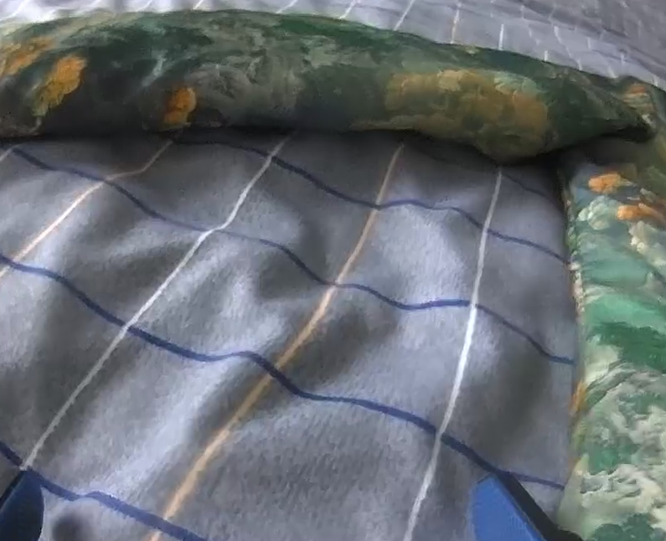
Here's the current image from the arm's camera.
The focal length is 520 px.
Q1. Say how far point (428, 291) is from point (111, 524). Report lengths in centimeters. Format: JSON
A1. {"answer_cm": 12.3}

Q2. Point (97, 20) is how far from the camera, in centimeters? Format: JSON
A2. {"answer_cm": 23.0}

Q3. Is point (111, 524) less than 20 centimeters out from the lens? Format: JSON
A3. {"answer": true}

